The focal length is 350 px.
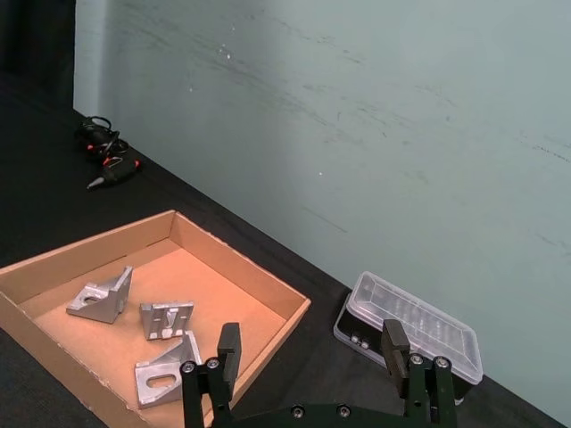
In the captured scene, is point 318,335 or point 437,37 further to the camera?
point 437,37

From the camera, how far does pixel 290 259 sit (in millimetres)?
508

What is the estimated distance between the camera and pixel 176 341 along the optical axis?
316 millimetres

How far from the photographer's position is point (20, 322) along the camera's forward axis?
25.3cm

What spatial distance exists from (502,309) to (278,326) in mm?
508

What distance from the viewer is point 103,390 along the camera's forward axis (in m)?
0.228

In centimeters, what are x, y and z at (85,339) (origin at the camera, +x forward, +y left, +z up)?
(28.6, 16.4, -10.2)

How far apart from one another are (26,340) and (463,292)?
2.284ft

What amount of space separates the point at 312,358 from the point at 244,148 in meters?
0.591

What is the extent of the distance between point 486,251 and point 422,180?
175mm

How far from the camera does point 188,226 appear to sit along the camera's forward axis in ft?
1.389

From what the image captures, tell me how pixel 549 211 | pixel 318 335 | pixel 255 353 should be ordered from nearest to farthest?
pixel 255 353
pixel 318 335
pixel 549 211

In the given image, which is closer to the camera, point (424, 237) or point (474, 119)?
point (474, 119)

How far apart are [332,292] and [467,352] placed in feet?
0.562

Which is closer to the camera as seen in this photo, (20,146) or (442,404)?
(442,404)

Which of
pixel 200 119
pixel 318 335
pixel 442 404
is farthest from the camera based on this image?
pixel 200 119

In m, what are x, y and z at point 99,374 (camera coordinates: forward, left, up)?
(0.266, 0.142, -0.122)

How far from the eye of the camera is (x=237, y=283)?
41.3 centimetres

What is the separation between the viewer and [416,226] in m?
0.701

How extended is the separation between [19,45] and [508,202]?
1.060 meters

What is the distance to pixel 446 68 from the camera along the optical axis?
1.996ft

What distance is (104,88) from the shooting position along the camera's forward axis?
104.4 centimetres

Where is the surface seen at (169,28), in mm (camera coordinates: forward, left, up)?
(877, 291, 468)
